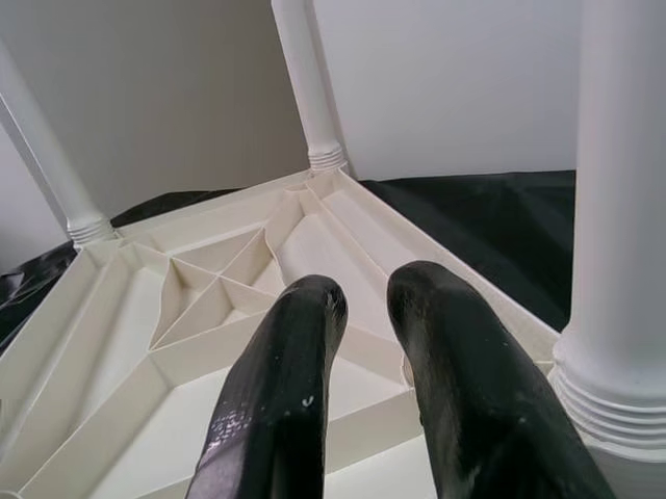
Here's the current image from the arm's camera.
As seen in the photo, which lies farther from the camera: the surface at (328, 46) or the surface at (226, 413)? The surface at (328, 46).
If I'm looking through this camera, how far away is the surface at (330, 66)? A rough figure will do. Approximately 59 cm.
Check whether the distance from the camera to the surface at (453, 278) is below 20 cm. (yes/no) Yes.
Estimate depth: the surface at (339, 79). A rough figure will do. Approximately 59 cm.
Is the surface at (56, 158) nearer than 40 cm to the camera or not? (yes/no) No.
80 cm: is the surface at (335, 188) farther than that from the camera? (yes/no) No.
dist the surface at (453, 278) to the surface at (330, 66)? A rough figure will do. Approximately 57 cm.
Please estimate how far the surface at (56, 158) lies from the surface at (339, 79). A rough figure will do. Approximately 38 cm.
